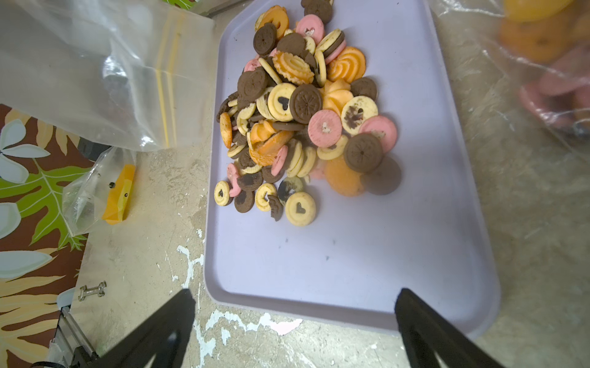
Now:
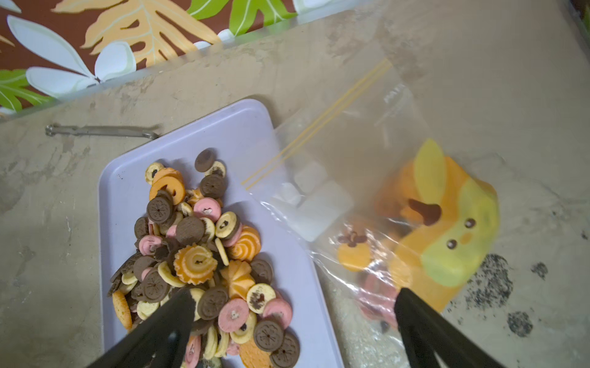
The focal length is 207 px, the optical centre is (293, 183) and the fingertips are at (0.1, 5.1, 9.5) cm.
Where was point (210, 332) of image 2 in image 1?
[297, 147]
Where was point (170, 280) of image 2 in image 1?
[269, 69]
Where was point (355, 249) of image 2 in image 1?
out of view
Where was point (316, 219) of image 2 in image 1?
out of view
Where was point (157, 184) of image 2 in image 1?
[264, 20]
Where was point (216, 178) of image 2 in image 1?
[322, 2]
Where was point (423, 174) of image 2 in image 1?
out of view
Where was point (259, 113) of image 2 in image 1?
out of view
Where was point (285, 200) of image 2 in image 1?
out of view
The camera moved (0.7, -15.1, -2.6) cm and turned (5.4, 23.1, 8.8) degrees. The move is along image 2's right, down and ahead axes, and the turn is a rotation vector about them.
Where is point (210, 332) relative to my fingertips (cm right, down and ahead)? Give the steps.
Match in image 1: (297, 147)
Lens distortion: small, but non-square pixels can throw off triangulation
Depth ~ 21.2 cm
Right of the camera ~ -8.5 cm
Down from the camera ~ 14.3 cm
From the fingertips = (right, down, depth) - fingertips = (-8.5, 14.3, 21.2) - (0.1, 5.1, 9.5) = (-8.6, 9.2, 11.7) cm
Would closing now pinch that exact spot? no
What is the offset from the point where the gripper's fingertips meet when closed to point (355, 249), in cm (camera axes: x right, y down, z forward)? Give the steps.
Match in image 1: out of view, so can't triangulate
Depth ~ 17.8 cm
Right of the camera ~ 5.3 cm
Down from the camera ~ 5.3 cm
From the fingertips = (right, down, depth) - fingertips = (5.3, 5.3, 17.8) - (0.1, 5.1, 9.5) = (5.2, 0.2, 8.3) cm
Would closing now pinch that exact spot? no
